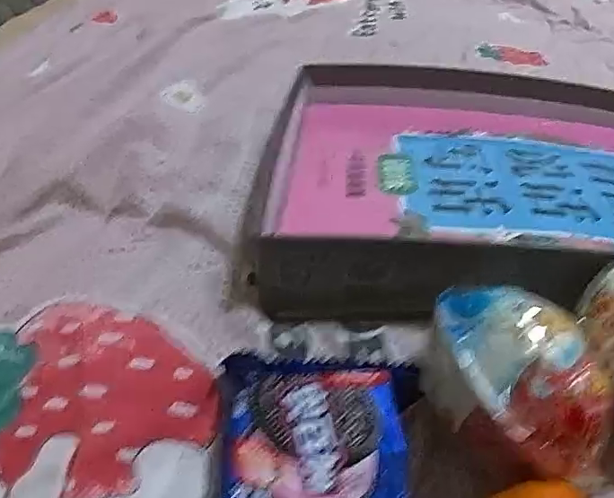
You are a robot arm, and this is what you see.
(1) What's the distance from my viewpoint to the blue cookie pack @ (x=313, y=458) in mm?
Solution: 145
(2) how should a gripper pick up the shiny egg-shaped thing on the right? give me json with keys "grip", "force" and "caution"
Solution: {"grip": "close around its rounded sides", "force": "gentle", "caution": "the smooth, curved surface could slip or roll"}
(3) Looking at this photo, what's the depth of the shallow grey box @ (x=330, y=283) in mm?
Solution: 209
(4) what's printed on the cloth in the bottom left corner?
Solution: there's a big red strawberry with pale seed marks printed on it.
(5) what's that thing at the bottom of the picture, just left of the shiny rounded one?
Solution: it's a blue packet with a dark sandwich cookie pictured on it.
